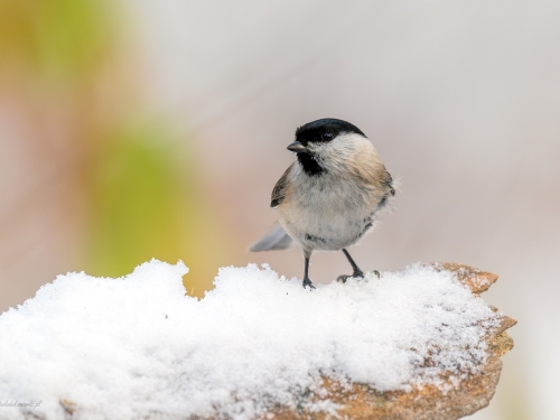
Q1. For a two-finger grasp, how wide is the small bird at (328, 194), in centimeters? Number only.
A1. 4.6

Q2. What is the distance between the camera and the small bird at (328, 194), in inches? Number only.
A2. 15.2

